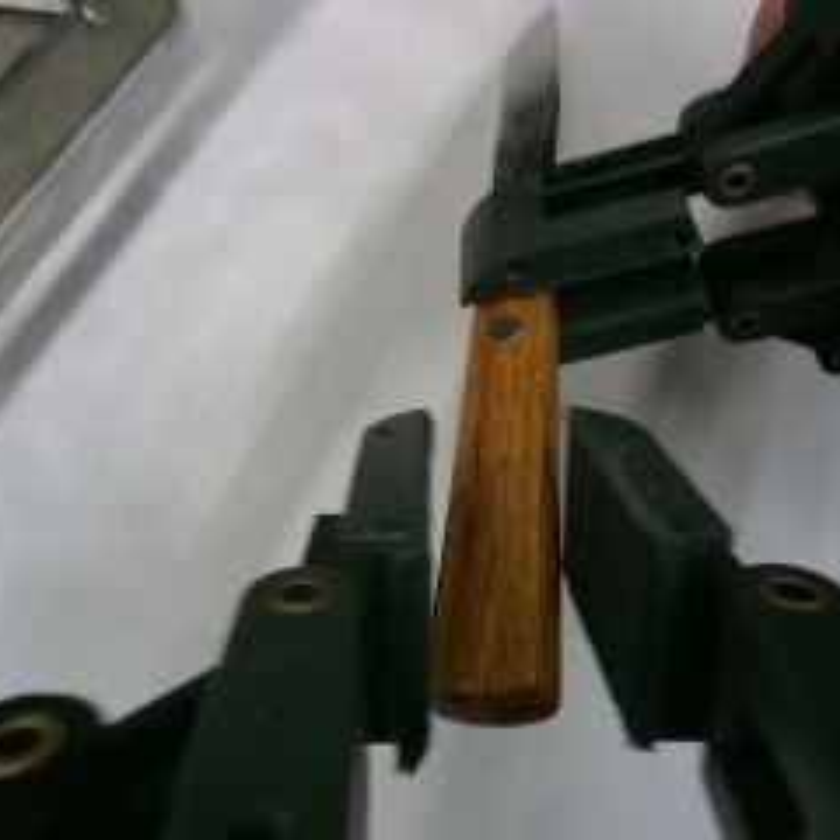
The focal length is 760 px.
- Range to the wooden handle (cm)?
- 8 cm.
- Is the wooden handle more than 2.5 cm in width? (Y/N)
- N.
